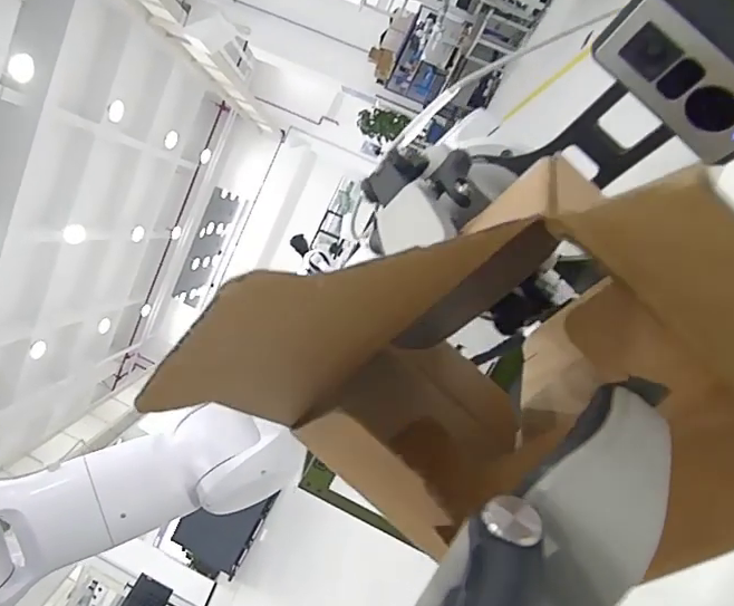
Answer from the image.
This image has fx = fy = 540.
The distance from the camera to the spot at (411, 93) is 4.09 meters.
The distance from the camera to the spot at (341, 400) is 0.14 meters.
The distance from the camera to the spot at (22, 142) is 3.90 meters.
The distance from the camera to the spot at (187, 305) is 6.13 meters.
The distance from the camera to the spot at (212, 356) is 0.09 meters.
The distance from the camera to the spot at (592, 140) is 0.27 meters.
